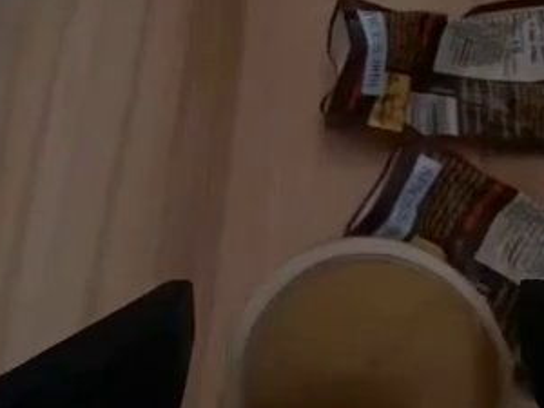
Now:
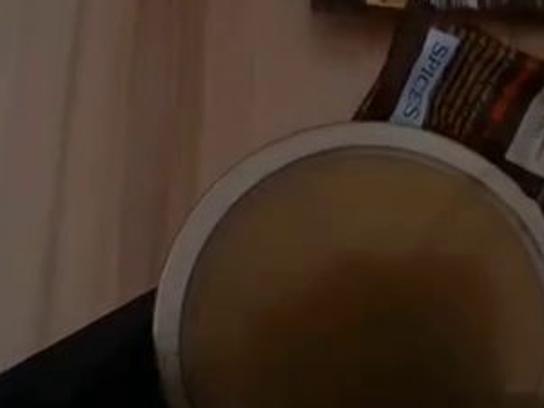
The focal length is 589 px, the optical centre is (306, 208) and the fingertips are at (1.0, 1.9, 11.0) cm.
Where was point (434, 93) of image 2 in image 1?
[420, 205]
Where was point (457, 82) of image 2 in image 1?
[439, 197]
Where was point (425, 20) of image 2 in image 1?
[415, 148]
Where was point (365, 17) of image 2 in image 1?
[367, 136]
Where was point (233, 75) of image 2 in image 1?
[255, 171]
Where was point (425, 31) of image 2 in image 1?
[415, 157]
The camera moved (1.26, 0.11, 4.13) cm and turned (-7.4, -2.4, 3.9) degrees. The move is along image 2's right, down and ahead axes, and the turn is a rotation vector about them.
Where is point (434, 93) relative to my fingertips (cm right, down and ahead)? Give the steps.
Match in image 1: (420, 205)
Lens distortion: small
With the camera's turn undone = (420, 205) rotated by (7.4, 2.4, -3.9) degrees = (444, 119)
Parallax in y = 119 - 93 = 26 px
Pixels from centre = 119 - 208 = -89 px
Depth = (focal length * move down - pixels from centre * move ahead) / parallax = (589 * 0.11 - (-89) * 4.13) / 26 = (64.79 - (-367.57)) / 26 = 432.36 / 26 = 16.6 cm
Right of the camera = (x - centre x) * depth / focal length = (434 - 306) * 16.6 / 589 = 3.6 cm
Down from the camera = (y - centre y) * depth / focal length = (93 - 208) * 16.6 / 589 = -3.2 cm
From the fingertips = (right, down, depth) - fingertips = (3.6, -3.2, 16.6) - (1.0, 1.9, 11.0) = (2.6, -5.1, 5.6) cm
Would the fingertips close on that exact spot? no
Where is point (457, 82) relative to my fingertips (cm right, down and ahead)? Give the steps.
Match in image 1: (439, 197)
Lens distortion: small
With the camera's turn undone = (439, 197) rotated by (7.4, 2.4, -3.9) degrees = (463, 110)
Parallax in y = 110 - 82 = 28 px
Pixels from centre = 110 - 208 = -98 px
Depth = (focal length * move down - pixels from centre * move ahead) / parallax = (589 * 0.11 - (-98) * 4.13) / 28 = (64.79 - (-404.74)) / 28 = 469.53 / 28 = 16.8 cm
Right of the camera = (x - centre x) * depth / focal length = (457 - 306) * 16.8 / 589 = 4.3 cm
Down from the camera = (y - centre y) * depth / focal length = (82 - 208) * 16.8 / 589 = -3.6 cm
From the fingertips = (right, down, depth) - fingertips = (4.3, -3.6, 16.8) - (1.0, 1.9, 11.0) = (3.3, -5.5, 5.8) cm
Would the fingertips close on that exact spot? no
